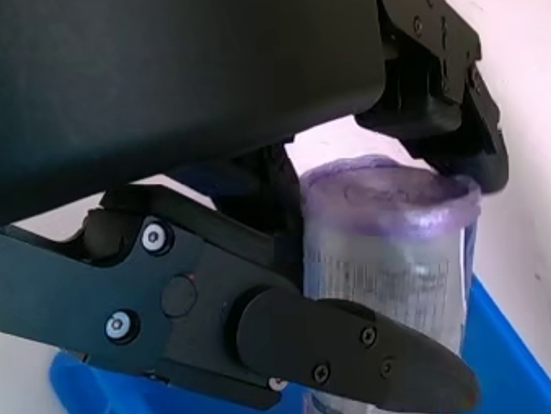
[request] Could you estimate how far the surface at (532, 142) is from the camera?
[reply] 0.420m
[request] How far apart are the surface at (532, 142) and the surface at (484, 310) in real space, point to point?
[reply] 0.204m
[request] How far from the camera would you say the surface at (542, 83) is?
[reply] 0.453m
[request] Please determine how far apart the surface at (542, 83) and the surface at (498, 211) are.
[reply] 0.131m
[request] How far off is the surface at (527, 201) from whoever took this picture?
[reply] 0.393m
[request] Straight-line distance, the surface at (528, 246) to the surface at (524, 287)?
[reply] 0.029m
[request] Need depth of the surface at (528, 246) from the camera.
[reply] 0.378m
[request] distance from camera to the surface at (484, 310)?
[reply] 0.256m
